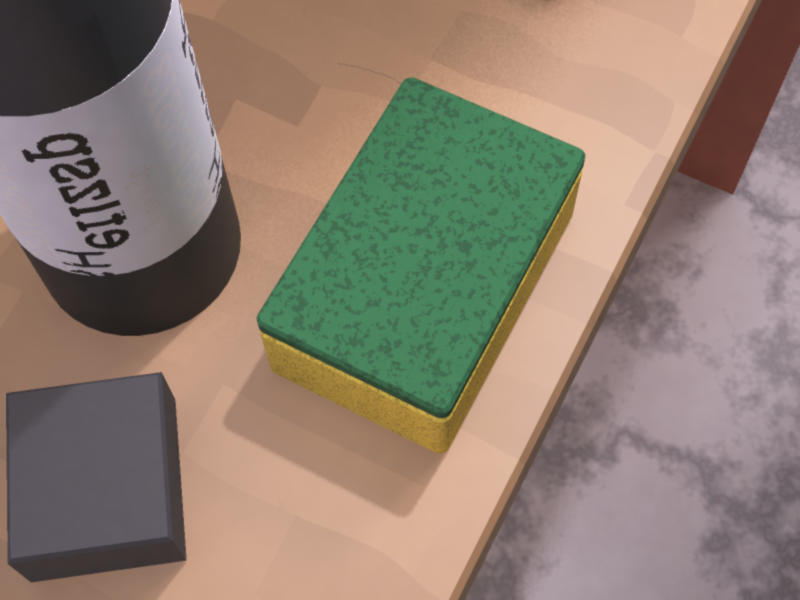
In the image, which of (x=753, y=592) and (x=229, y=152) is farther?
(x=753, y=592)

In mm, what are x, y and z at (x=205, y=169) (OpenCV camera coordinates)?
(-49, -33, 325)

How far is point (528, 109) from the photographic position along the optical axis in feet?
1.310

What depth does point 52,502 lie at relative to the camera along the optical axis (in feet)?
1.065

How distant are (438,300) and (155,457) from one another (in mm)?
83

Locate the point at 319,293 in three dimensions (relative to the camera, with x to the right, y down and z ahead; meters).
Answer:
(-0.021, -0.002, 0.335)

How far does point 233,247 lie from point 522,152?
0.088m

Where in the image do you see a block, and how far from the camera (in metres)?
[93, 478], 0.327 metres

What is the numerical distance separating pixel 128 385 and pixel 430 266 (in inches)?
3.37

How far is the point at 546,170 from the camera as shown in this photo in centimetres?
34.9

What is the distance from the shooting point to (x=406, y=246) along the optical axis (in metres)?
0.340

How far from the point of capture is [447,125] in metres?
0.356

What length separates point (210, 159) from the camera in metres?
0.328

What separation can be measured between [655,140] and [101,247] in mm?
174

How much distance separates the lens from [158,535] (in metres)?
0.321

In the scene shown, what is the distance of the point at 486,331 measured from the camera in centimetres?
32.9

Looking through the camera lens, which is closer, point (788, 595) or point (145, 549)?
point (145, 549)

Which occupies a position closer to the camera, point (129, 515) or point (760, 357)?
point (129, 515)
